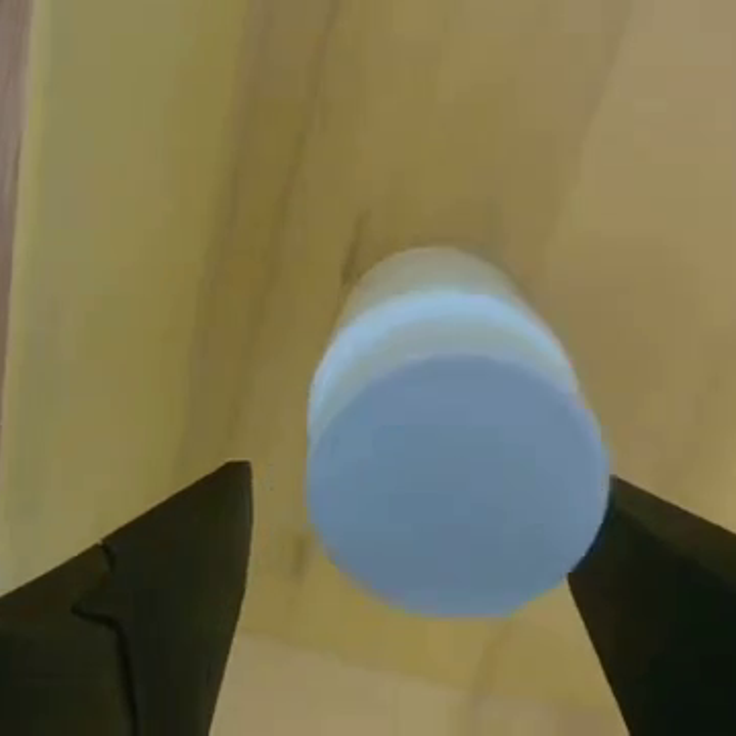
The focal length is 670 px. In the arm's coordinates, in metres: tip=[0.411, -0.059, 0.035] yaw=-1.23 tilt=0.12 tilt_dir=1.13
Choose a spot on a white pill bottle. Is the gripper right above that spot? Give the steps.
White pill bottle: pixel (452, 481)
Spot straight below the gripper: (405, 483)
Gap right in the image ≈ 0.004 m
Gap up in the image ≈ 0.014 m
Image right, in the arm's axes = (cos(yaw), sin(yaw)) = (cos(-1.23), sin(-1.23)) = (0.334, -0.942)
Image up, in the arm's axes = (-sin(yaw), cos(yaw)) = (0.942, 0.334)
Move = gap right · image right + gap up · image up = 0.004 · (0.334, -0.942) + 0.014 · (0.942, 0.334) = (0.015, 0.001) m
Goal = tip + move = (0.411, -0.059) + (0.015, 0.001) = (0.426, -0.058) m
Distance to move = √(0.015² + 0.001²) = 0.015 m
Lined up (within 0.02 m)? 0.015 < 0.02, so yes
